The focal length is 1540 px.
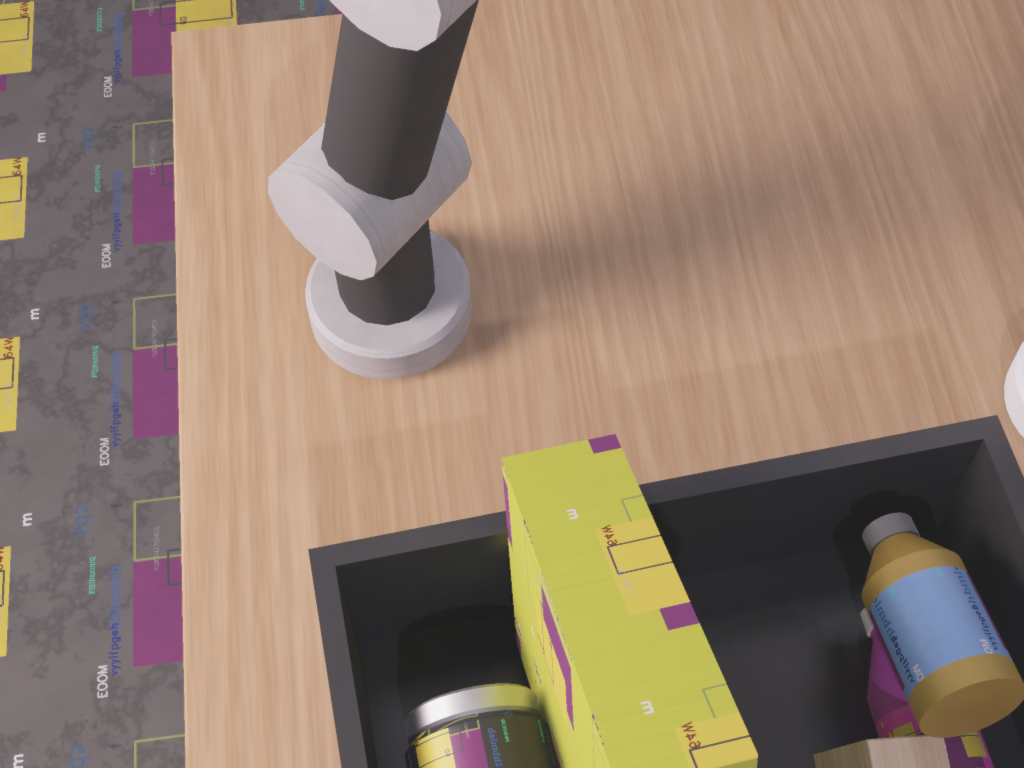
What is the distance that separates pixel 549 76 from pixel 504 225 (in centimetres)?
14.5

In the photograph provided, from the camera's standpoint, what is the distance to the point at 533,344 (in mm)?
1054

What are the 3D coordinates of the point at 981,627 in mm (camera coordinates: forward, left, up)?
(810, -248, -128)

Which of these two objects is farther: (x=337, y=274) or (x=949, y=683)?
(x=337, y=274)

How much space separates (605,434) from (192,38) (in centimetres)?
47.4

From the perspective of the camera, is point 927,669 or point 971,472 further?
point 971,472

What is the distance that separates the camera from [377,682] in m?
0.930

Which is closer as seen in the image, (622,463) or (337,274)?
(622,463)

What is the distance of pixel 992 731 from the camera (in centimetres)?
90.8

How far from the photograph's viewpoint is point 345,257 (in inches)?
36.67

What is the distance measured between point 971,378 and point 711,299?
183mm

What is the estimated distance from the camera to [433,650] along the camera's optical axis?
94.0 cm

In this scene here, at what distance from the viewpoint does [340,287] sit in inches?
40.03

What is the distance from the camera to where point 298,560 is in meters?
0.975

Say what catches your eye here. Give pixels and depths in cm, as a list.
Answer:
- bottle [936, 632]: 80.8 cm

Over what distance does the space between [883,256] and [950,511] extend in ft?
0.715

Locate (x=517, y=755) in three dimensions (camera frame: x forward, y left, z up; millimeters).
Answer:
(800, -3, -193)

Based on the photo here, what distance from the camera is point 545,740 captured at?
82.0cm
